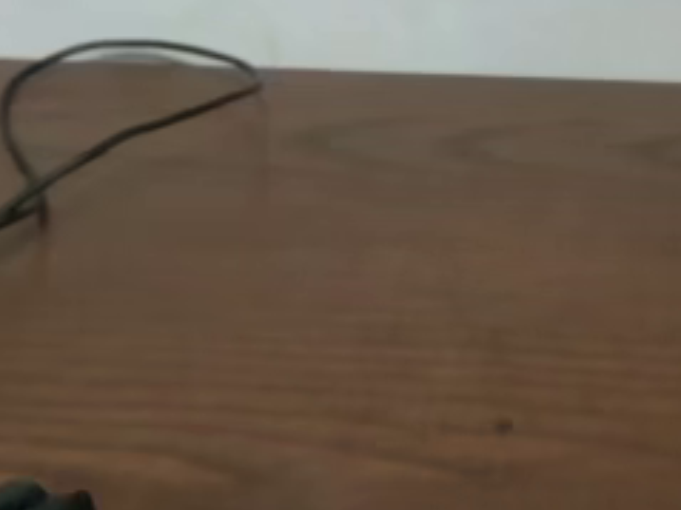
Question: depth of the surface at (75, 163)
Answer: 50.9 cm.

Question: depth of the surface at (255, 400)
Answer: 36.2 cm.

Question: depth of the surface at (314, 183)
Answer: 49.4 cm.

